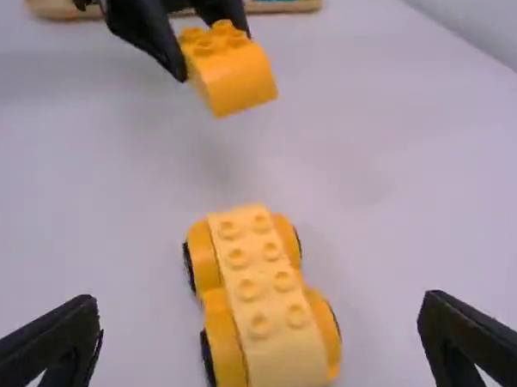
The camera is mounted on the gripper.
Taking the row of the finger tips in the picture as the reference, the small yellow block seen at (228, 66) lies above it.
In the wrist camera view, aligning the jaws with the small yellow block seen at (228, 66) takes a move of 14 millimetres left and 57 millimetres up.
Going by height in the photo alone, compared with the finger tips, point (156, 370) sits lower.
